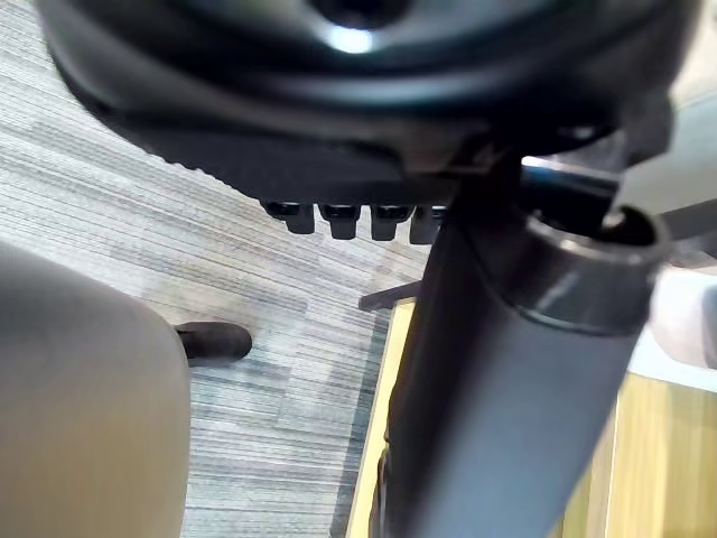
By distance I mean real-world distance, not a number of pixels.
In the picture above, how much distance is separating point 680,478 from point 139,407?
1.066 feet

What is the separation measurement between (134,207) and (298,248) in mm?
241

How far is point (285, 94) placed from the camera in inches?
1.59

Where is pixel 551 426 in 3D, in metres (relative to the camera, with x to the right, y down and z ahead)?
(0.023, 0.018, 0.043)

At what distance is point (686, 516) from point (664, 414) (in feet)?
0.262

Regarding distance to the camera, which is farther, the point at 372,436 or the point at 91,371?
the point at 372,436

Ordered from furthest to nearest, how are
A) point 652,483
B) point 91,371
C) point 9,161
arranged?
point 9,161, point 652,483, point 91,371

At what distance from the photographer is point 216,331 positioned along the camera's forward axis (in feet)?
1.585

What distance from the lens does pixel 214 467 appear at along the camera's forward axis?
49.7 cm

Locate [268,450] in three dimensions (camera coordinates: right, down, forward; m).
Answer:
(-0.167, 0.261, 0.530)

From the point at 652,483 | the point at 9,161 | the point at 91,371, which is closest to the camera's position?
the point at 91,371

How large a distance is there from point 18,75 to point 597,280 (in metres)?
0.711

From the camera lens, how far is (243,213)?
1.782 feet

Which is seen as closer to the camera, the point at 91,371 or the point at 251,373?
the point at 91,371

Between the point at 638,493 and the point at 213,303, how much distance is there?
0.528 meters

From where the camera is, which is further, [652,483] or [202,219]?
[202,219]

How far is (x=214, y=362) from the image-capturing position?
49.2cm

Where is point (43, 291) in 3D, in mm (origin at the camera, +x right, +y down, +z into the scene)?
(-90, 2, 89)

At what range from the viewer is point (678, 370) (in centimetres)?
18.4

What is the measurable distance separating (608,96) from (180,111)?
0.053 metres

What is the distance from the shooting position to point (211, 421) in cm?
50.1

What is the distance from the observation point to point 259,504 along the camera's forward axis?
0.518 meters

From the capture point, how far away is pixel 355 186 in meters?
0.057
